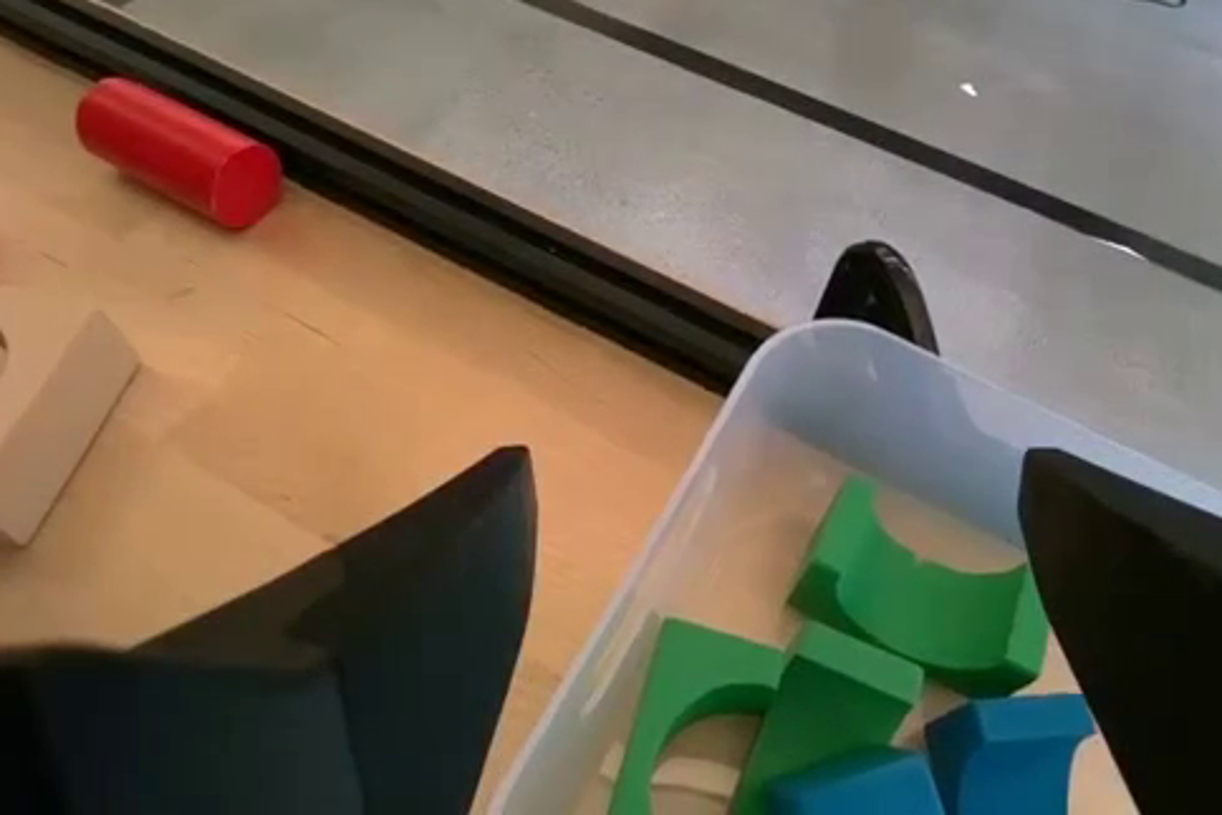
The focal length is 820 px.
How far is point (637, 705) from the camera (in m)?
0.193
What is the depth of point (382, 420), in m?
0.249
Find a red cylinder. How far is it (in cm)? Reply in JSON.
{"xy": [175, 152], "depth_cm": 26.8}
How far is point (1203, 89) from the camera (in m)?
1.984
